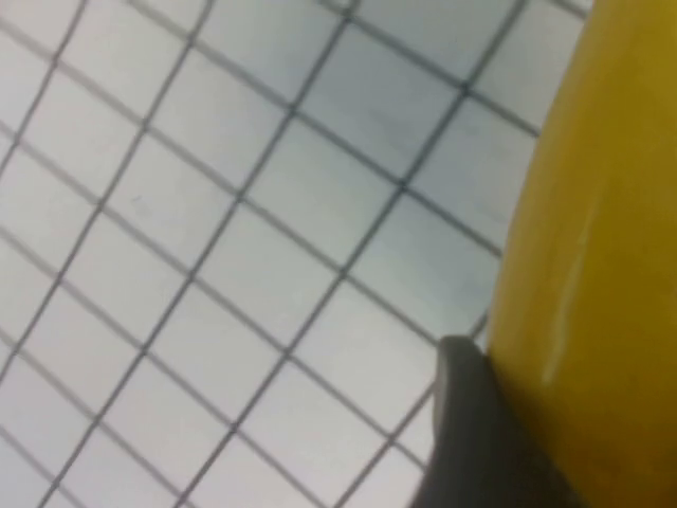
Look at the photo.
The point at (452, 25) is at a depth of 9 in.
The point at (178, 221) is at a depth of 10 in.
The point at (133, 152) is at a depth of 10 in.
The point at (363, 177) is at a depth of 9 in.
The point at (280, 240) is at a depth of 10 in.
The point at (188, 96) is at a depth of 10 in.
